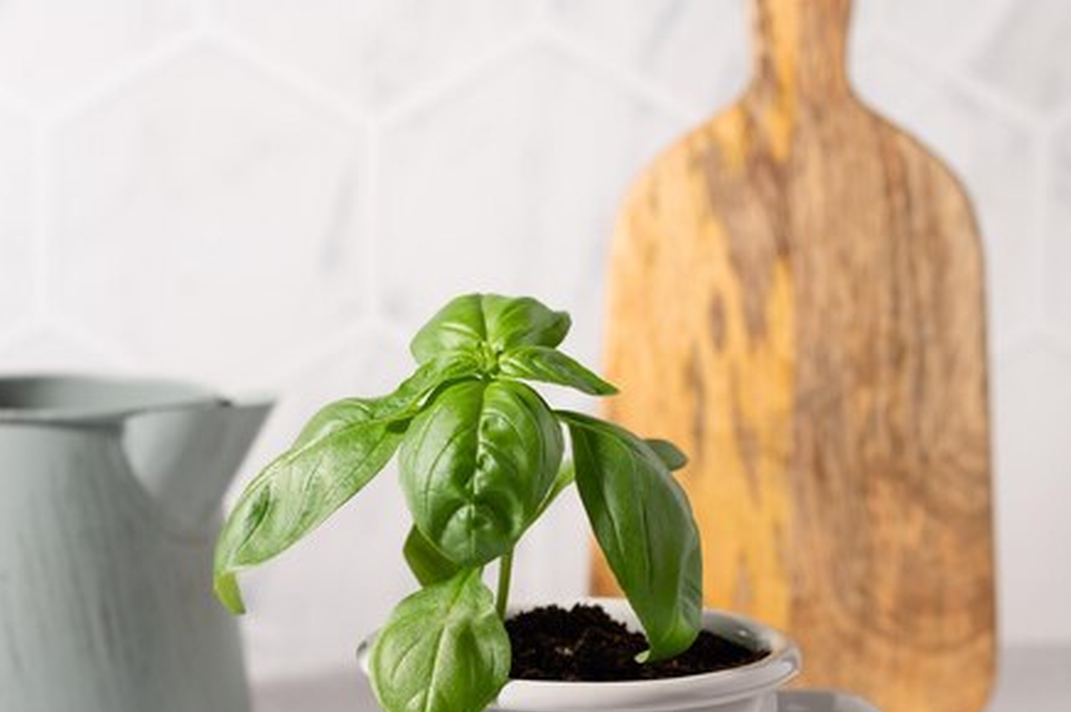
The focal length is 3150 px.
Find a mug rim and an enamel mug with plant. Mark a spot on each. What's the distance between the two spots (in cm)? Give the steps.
Mug rim: pixel (649, 691), depth ≈ 65.3 cm
Enamel mug with plant: pixel (480, 502), depth ≈ 63.2 cm
Difference in the image plane ≈ 5.3 cm
Depth difference = 65.3 - 63.2 = 2.1 cm
Straight-line distance = √(difference in the image plane² + depth difference²) = √(5.3² + 2.1²) = 5.7 cm
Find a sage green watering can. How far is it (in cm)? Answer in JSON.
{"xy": [38, 590], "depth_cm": 80.2}
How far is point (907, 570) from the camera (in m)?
0.868
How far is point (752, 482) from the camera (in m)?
0.867
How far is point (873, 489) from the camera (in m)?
0.864
